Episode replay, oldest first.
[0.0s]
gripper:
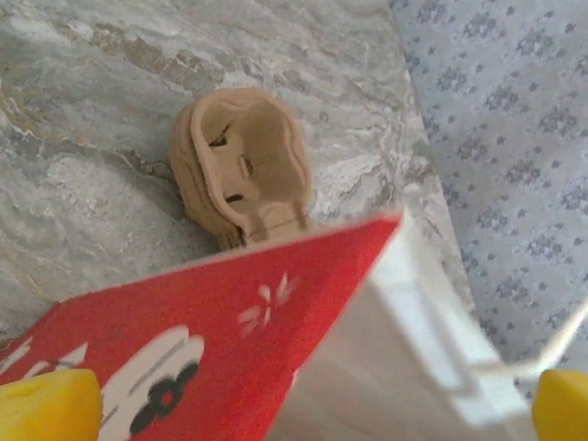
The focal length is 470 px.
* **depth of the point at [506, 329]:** 75 cm
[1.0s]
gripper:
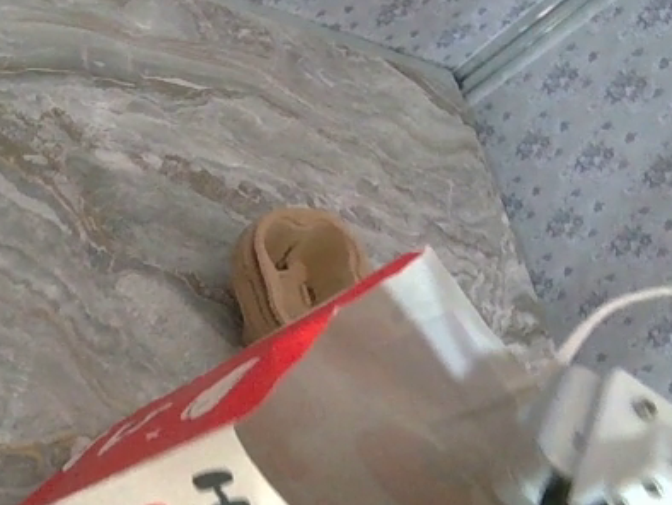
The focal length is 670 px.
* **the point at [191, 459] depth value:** 17 cm
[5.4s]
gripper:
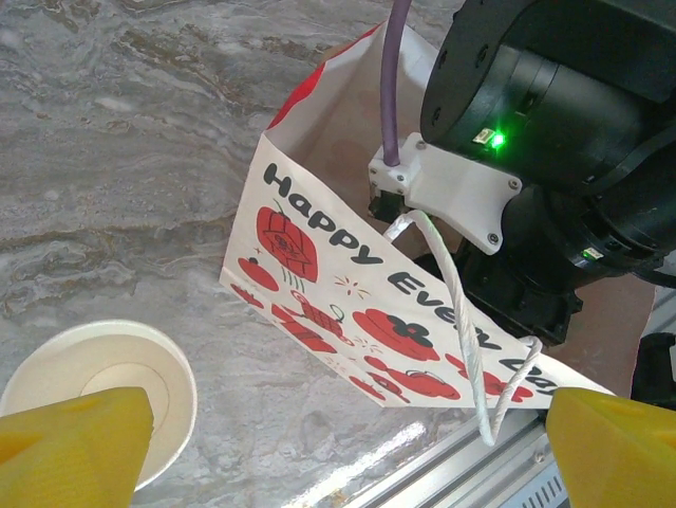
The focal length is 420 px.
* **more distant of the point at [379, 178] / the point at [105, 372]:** the point at [105, 372]
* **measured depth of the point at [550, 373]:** 20 cm
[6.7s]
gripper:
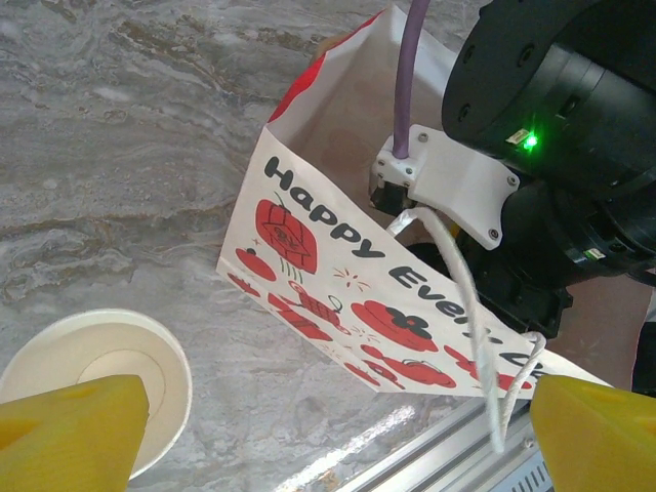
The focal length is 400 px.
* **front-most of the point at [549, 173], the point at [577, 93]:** the point at [577, 93]
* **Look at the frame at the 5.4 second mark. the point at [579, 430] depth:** 8 cm
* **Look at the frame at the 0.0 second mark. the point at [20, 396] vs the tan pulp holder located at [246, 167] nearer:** the point at [20, 396]
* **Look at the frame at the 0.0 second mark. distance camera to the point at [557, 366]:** 70 cm
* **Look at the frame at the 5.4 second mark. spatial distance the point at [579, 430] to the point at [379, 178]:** 15 cm
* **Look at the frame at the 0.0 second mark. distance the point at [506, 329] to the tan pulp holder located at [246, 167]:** 57 cm
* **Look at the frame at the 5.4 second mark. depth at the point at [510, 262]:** 21 cm
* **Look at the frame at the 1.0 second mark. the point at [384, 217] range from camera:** 69 cm
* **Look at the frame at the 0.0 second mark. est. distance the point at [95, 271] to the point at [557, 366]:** 69 cm
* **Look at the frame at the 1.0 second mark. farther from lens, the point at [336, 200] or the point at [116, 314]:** the point at [336, 200]
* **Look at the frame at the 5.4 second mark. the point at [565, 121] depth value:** 12 cm
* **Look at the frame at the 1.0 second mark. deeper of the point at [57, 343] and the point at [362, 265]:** the point at [362, 265]
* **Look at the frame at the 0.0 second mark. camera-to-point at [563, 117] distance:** 64 cm
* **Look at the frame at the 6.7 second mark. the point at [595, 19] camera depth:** 10 cm
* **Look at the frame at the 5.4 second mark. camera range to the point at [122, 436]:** 8 cm
